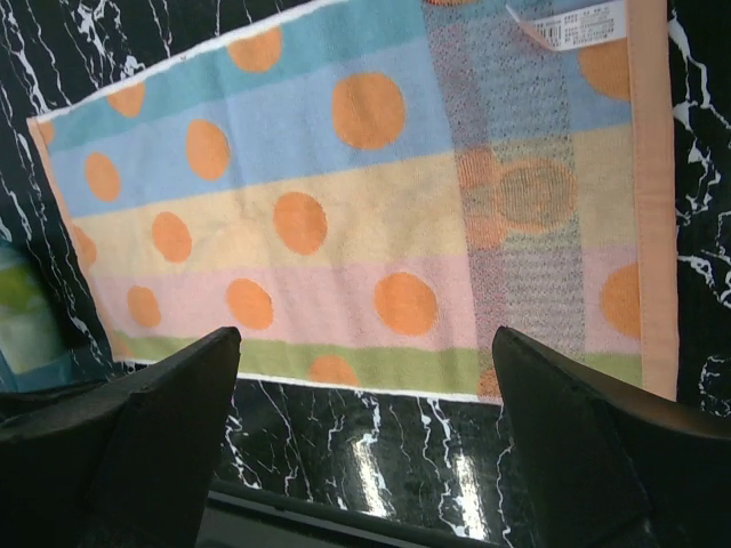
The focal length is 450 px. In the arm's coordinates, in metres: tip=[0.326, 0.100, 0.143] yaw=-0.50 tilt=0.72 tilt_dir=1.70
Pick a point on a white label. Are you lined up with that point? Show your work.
White label: at (600, 23)
Where the gripper would land if lowered straight down: (470, 251)
Error right in the image ≈ 0.054 m
Error up in the image ≈ 0.112 m
Image right, in the arm's axes = (cos(yaw), sin(yaw)) = (cos(-0.50), sin(-0.50)) = (0.878, -0.479)
Image up, in the arm's axes = (-sin(yaw), cos(yaw)) = (0.479, 0.878)
Move = error right × image right + error up × image up = 0.054 × (0.878, -0.479) + 0.112 × (0.479, 0.878) = (0.101, 0.072) m
New position = tip + move = (0.326, 0.100) + (0.101, 0.072) = (0.427, 0.172) m
Distance to move = √(0.101² + 0.072²) = 0.124 m
Lined up (within 0.02 m)? 0.124 ≥ 0.02, so no
